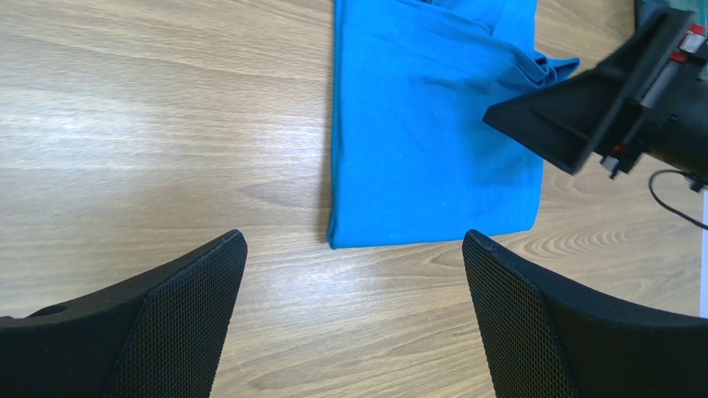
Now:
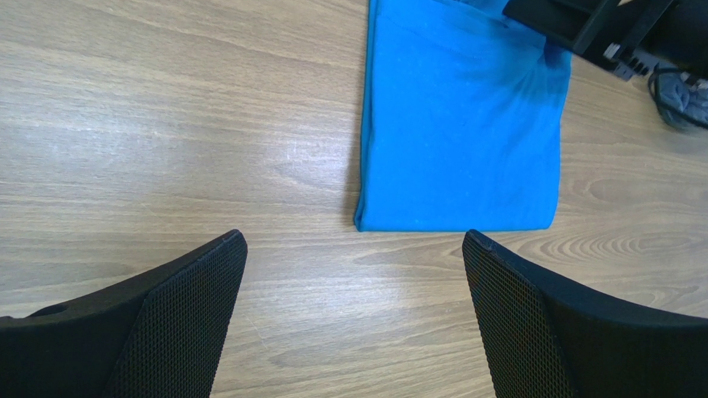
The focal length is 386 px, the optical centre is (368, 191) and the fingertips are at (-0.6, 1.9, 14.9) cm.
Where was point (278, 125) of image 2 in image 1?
[243, 146]
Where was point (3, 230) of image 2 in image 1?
out of view
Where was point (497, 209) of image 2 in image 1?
[477, 217]
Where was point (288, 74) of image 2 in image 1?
[251, 92]
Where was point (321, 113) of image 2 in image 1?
[288, 130]
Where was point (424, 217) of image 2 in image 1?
[398, 229]
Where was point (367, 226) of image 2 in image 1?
[340, 243]
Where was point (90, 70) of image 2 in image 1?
[34, 104]
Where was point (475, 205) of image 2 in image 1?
[454, 212]
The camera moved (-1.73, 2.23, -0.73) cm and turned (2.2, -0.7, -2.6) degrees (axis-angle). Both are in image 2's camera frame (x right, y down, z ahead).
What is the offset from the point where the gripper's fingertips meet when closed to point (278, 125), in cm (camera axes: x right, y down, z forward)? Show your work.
In image 1: (243, 146)
Lens distortion: small
With the camera's turn undone = (243, 146) rotated by (-2.2, 0.7, 2.6) degrees = (250, 156)
Parallax in y = 156 - 125 = 31 px
Pixels from centre = 156 - 191 = -35 px
Depth = (focal length · move down - pixels from centre · move ahead) / parallax = (386 · 2.23 - (-35) · (-0.73)) / 31 = (860.78 - 25.55) / 31 = 835.23 / 31 = 26.9 cm
Right of the camera = (x - centre x) · depth / focal length = (278 - 368) · 26.9 / 386 = -6.3 cm
Down from the camera = (y - centre y) · depth / focal length = (125 - 191) · 26.9 / 386 = -4.6 cm
From the fingertips = (right, down, depth) - fingertips = (-6.3, -4.6, 26.9) - (-0.6, 1.9, 14.9) = (-5.7, -6.5, 12.0) cm
Would the fingertips close on that exact spot? no
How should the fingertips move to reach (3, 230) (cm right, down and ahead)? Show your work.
In image 1: out of view, so can't triangulate
Depth by eye ≈ 20.0 cm
Right of the camera ≈ -19.1 cm
Down from the camera ≈ 2.1 cm
From the fingertips = (right, down, depth) - fingertips = (-19.1, 2.1, 20.0) - (-0.6, 1.9, 14.9) = (-18.5, 0.2, 5.1) cm
Would the fingertips close on that exact spot? no
